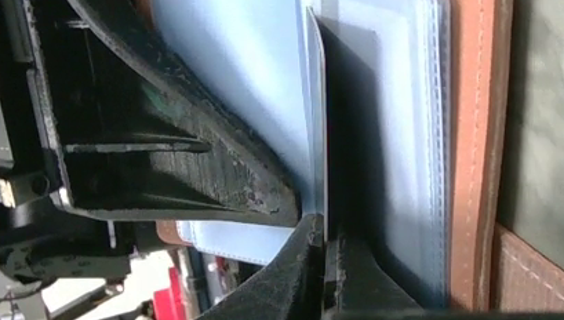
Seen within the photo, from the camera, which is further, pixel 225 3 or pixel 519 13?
pixel 225 3

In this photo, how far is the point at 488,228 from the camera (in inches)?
3.70

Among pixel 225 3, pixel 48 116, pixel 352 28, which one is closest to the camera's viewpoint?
pixel 352 28

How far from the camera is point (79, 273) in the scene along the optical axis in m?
0.41

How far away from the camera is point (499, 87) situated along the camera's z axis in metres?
0.09

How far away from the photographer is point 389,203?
12.2 cm

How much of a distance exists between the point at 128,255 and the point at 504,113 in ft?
1.18

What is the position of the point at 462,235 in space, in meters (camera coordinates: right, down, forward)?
(0.030, 0.013, 0.098)

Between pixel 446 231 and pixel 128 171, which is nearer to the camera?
pixel 446 231

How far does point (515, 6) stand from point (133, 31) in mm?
132

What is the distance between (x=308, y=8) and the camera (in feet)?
0.50

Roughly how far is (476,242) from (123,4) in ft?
0.45

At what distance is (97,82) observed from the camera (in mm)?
201

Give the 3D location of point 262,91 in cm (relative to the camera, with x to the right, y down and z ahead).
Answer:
(-0.5, -2.0, 17.6)

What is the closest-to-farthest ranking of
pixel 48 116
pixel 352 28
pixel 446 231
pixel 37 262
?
1. pixel 446 231
2. pixel 352 28
3. pixel 48 116
4. pixel 37 262

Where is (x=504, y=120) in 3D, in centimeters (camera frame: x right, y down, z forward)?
(3.4, -0.6, 8.7)

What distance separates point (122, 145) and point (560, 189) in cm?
14.9

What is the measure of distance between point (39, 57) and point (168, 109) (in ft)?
0.13

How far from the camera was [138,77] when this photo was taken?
0.20 metres

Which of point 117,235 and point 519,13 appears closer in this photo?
point 519,13

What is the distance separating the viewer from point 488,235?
0.10 m

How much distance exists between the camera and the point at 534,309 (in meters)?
0.09
